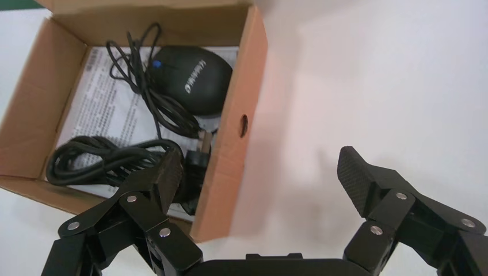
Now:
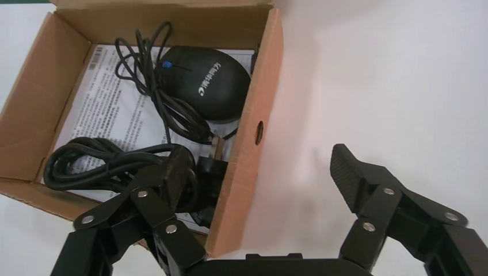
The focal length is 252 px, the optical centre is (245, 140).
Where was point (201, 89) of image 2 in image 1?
[188, 86]
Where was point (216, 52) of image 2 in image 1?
[202, 50]
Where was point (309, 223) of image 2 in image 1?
[293, 210]
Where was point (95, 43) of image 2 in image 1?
[91, 46]
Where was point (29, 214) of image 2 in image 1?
[35, 210]
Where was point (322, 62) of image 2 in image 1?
[304, 56]
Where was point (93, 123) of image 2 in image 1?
[91, 122]
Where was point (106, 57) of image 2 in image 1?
[102, 58]
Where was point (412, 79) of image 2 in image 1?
[390, 69]
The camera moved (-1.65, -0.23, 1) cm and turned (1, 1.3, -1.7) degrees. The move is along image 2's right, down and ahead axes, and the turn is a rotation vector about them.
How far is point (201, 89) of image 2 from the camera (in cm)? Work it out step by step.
Same point in image 1: (188, 86)
Lens distortion: small
With the camera's turn undone = (188, 86) rotated by (-1, -1.3, 1.7) degrees = (184, 89)
Parallax in x = 184 − 201 = -17 px
Pixels from centre = 184 − 245 = -61 px
Depth = (focal length × move right − pixels from centre × move ahead) ÷ parallax = (252 × (-1.65) − (-61) × 1) ÷ (-17) = (-415.8 − (-61)) ÷ (-17) = -354.8 ÷ (-17) = 20.9 cm
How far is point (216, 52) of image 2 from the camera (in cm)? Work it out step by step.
Same point in image 1: (202, 50)
Lens distortion: small
With the camera's turn undone = (202, 50) rotated by (-1, -1.3, 1.7) degrees = (199, 53)
Parallax in x = 199 − 216 = -17 px
Pixels from centre = 199 − 245 = -46 px
Depth = (focal length × move right − pixels from centre × move ahead) ÷ parallax = (252 × (-1.65) − (-46) × 1) ÷ (-17) = (-415.8 − (-46)) ÷ (-17) = -369.8 ÷ (-17) = 21.8 cm
